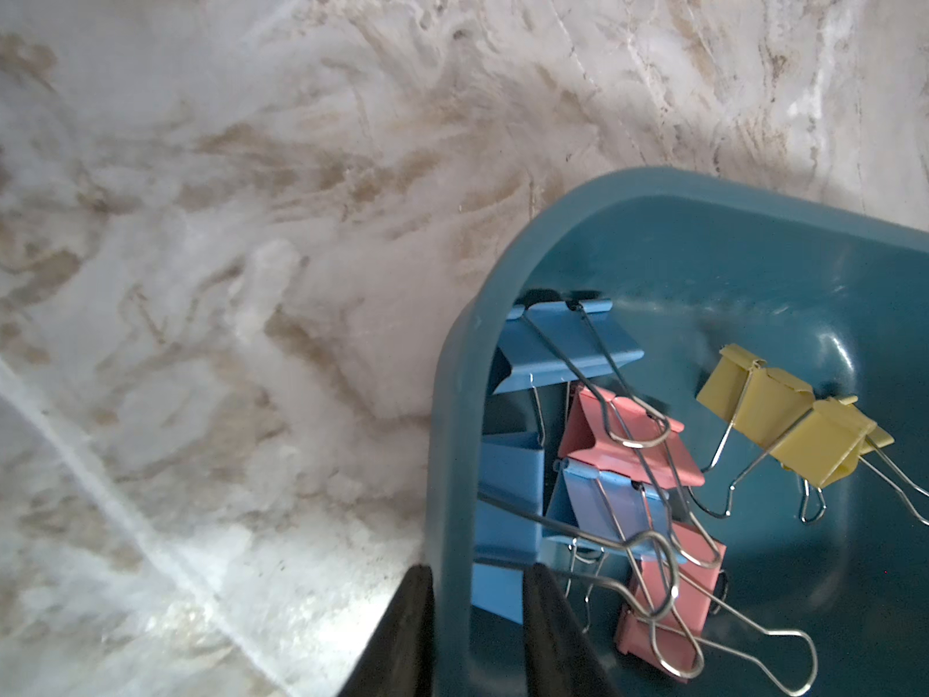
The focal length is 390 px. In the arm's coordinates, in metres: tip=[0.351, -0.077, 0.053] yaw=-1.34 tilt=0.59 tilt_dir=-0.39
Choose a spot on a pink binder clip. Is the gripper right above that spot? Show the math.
Pink binder clip: at (589, 446)
Spot straight below the gripper: (437, 515)
Error right in the picture ≈ 0.046 m
Error up in the picture ≈ 0.023 m
Picture right, in the arm's axes = (cos(yaw), sin(yaw)) = (cos(-1.34), sin(-1.34)) = (0.229, -0.973)
Picture up, in the arm's axes = (-sin(yaw), cos(yaw)) = (0.973, 0.229)
Move = error right × picture right + error up × picture up = 0.046 × (0.229, -0.973) + 0.023 × (0.973, 0.229) = (0.033, -0.039) m
New position = tip + move = (0.351, -0.077) + (0.033, -0.039) = (0.384, -0.116) m
Distance to move = √(0.033² + (-0.039)²) = 0.051 m
Lined up (within 0.02 m)? 0.051 ≥ 0.02, so no
